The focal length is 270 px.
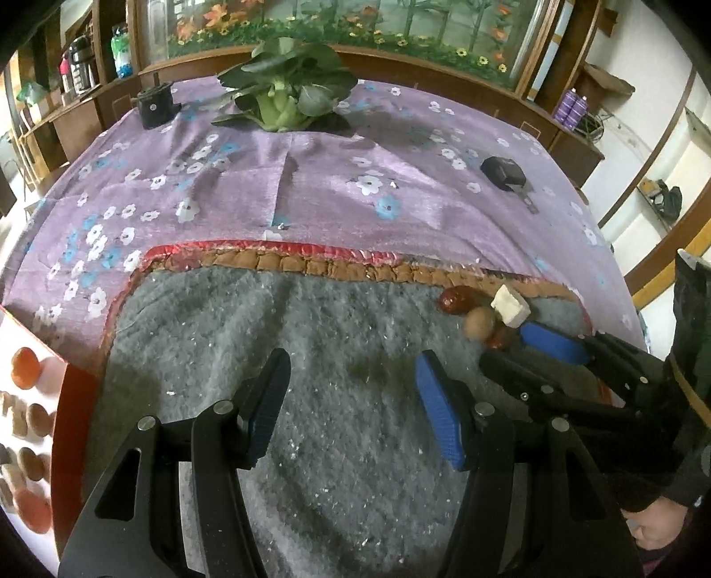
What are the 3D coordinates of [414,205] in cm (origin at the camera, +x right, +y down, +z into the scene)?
(5.3, -7.3, 22.4)

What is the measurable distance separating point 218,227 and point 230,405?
0.160 metres

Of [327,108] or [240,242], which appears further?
[327,108]

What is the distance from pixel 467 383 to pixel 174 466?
0.160 meters

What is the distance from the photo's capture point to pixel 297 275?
6.66 inches

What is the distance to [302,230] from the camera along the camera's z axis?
19.4cm

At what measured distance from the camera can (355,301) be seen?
0.169 m

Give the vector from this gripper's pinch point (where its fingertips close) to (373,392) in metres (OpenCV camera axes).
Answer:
(0.012, 0.022, 0.014)

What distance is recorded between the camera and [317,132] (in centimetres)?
25.6

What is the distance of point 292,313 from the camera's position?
0.519 ft

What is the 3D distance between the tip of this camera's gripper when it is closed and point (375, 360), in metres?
0.027

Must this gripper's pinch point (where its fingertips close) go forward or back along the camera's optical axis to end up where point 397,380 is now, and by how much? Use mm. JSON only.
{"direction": "forward", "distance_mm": 19}

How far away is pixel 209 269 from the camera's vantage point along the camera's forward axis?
0.528 ft

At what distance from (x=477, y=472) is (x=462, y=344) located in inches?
4.87

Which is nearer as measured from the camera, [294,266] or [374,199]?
[294,266]

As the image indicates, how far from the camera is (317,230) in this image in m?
0.198

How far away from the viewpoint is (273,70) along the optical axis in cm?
20.3

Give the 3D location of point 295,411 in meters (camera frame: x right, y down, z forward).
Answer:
(-0.030, 0.064, 0.133)

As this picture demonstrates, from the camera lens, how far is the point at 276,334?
0.151m

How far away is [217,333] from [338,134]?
253 mm

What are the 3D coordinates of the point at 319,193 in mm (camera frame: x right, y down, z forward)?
(-28, -84, 225)

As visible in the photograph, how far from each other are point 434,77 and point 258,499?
4.435ft

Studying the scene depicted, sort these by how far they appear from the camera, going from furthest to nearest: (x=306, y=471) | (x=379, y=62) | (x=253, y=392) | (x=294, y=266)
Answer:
(x=379, y=62) → (x=294, y=266) → (x=306, y=471) → (x=253, y=392)

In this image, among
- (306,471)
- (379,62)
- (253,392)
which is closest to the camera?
(253,392)

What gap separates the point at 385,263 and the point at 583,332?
19.3 cm

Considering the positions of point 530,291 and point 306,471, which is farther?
point 530,291

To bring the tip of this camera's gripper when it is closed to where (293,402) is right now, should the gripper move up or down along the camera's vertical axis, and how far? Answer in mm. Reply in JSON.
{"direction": "down", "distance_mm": 24}
